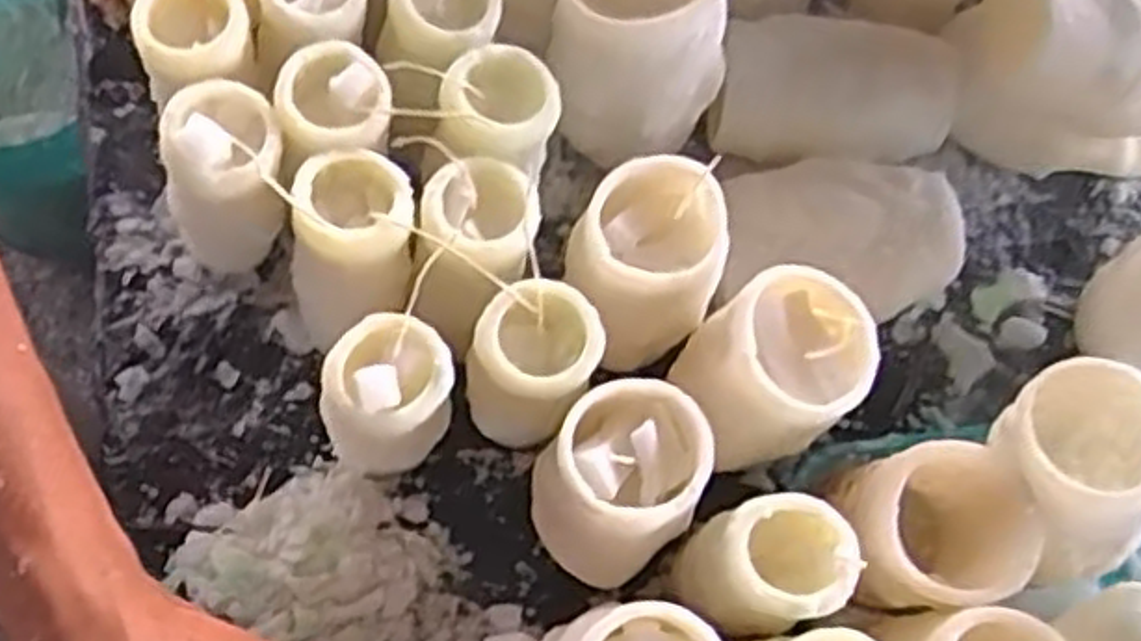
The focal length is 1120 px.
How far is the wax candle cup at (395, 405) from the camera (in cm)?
49.6
